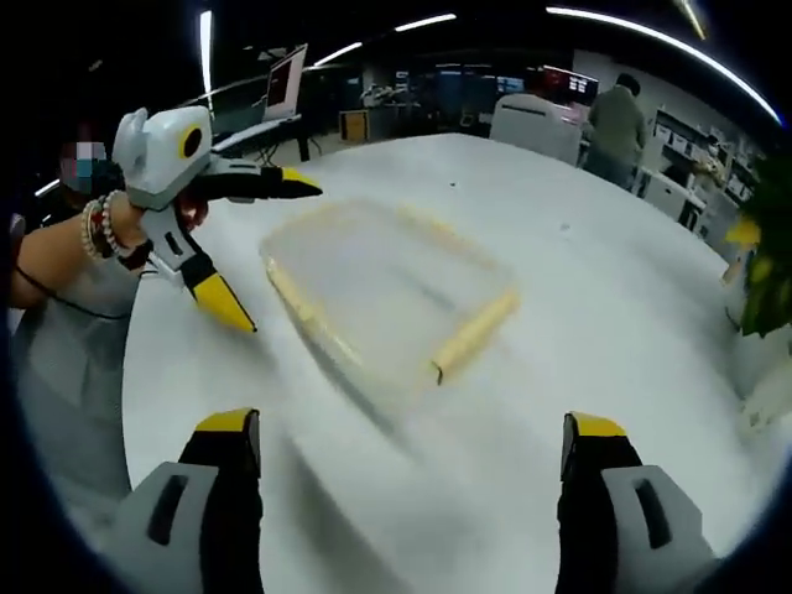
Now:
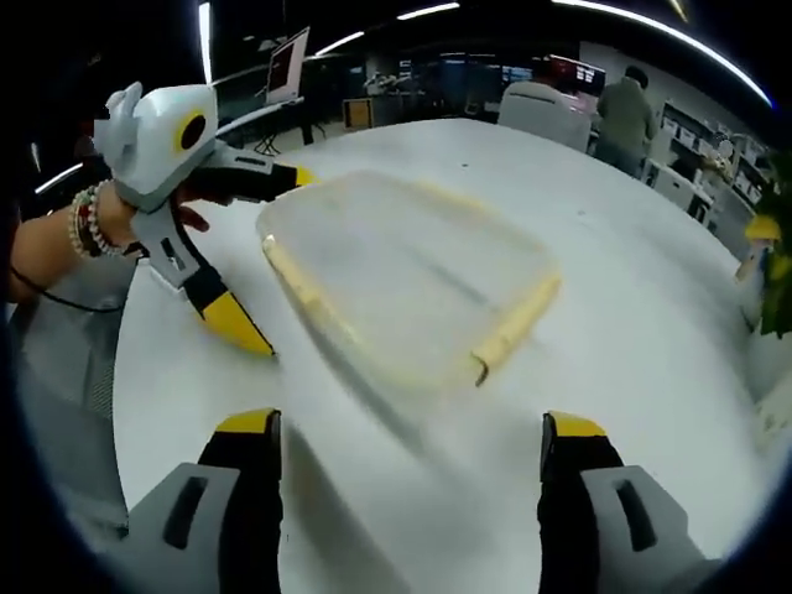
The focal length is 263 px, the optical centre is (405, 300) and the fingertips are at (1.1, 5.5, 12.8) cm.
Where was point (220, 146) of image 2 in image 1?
[215, 159]
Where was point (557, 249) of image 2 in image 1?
[530, 264]
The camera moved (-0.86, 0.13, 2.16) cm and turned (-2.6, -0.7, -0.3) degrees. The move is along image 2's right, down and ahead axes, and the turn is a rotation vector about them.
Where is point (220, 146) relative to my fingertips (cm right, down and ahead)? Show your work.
In image 1: (215, 159)
Lens distortion: too large to triangulate
Estimated depth ≈ 14.5 cm
Right of the camera ≈ -14.9 cm
Down from the camera ≈ -12.4 cm
Offset = (right, down, depth) - fingertips = (-14.9, -12.4, 14.5) - (1.1, 5.5, 12.8) = (-16.0, -17.9, 1.7) cm
Would closing now pinch that exact spot? no
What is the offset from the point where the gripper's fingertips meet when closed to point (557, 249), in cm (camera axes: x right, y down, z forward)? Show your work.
In image 1: (530, 264)
Lens distortion: too large to triangulate
Estimated depth ≈ 23.5 cm
Right of the camera ≈ 15.7 cm
Down from the camera ≈ -5.3 cm
Offset = (right, down, depth) - fingertips = (15.7, -5.3, 23.5) - (1.1, 5.5, 12.8) = (14.6, -10.8, 10.7) cm
Would closing now pinch that exact spot? no
